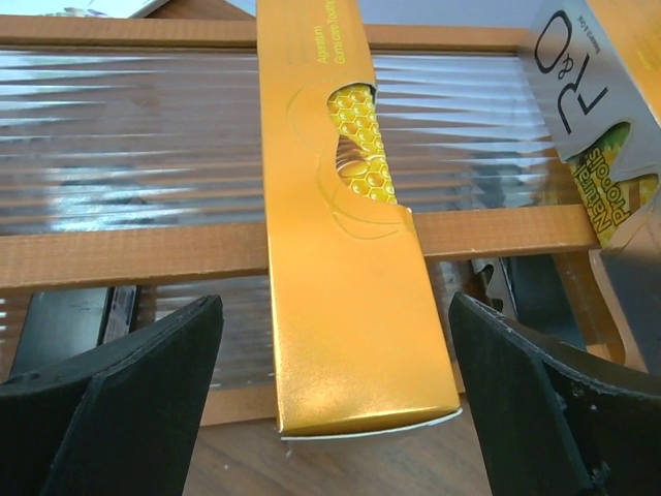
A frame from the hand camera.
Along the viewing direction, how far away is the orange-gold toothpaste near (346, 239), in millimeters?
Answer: 103
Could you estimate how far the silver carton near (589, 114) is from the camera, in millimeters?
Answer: 175
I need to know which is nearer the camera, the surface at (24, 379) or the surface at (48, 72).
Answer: surface at (24, 379)
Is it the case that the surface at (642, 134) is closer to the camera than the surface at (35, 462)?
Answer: No.
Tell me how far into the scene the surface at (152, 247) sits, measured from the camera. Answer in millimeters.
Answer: 149
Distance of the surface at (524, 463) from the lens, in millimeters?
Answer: 91
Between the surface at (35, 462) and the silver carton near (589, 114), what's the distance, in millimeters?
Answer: 213
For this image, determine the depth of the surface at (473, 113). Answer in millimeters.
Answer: 210
